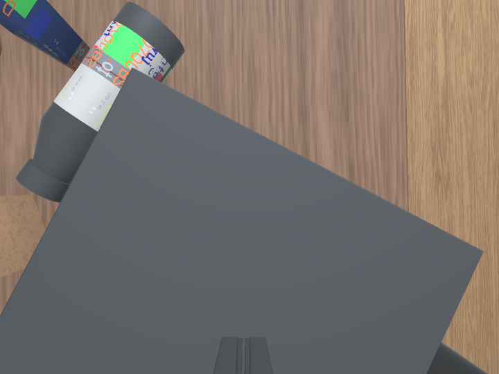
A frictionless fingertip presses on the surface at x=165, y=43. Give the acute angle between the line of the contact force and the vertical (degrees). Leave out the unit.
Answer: 45
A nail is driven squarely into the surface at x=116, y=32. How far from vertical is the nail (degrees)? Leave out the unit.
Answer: 25
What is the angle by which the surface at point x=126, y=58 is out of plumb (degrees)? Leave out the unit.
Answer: 77
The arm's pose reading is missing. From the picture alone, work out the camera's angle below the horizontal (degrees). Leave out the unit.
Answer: 85
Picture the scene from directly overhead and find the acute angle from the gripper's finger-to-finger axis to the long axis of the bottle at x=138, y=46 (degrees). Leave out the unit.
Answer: 57
